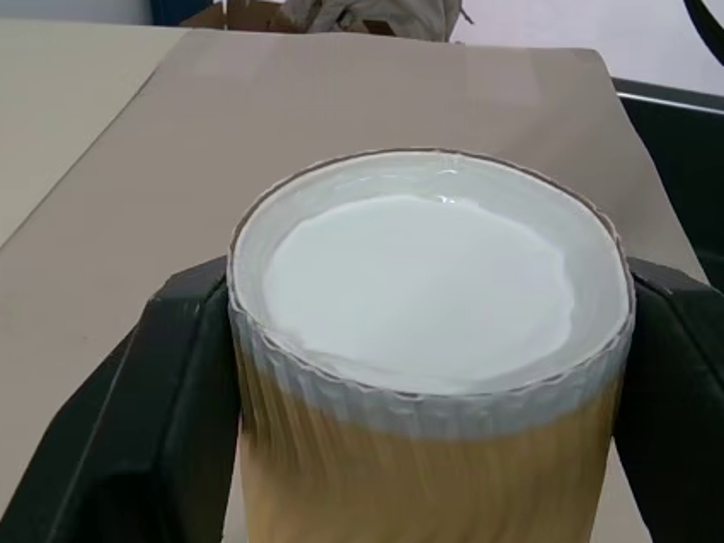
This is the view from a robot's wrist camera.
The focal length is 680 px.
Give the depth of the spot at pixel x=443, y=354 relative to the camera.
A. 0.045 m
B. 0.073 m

B

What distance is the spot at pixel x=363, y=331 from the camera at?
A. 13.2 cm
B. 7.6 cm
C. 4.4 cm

B

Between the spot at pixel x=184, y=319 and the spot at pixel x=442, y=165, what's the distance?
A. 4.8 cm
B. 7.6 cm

A

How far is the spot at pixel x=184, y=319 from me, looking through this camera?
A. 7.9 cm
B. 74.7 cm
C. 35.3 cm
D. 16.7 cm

A

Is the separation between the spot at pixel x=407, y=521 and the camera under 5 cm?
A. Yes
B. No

B

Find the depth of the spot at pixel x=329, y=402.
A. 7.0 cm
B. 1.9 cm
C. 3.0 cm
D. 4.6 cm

A

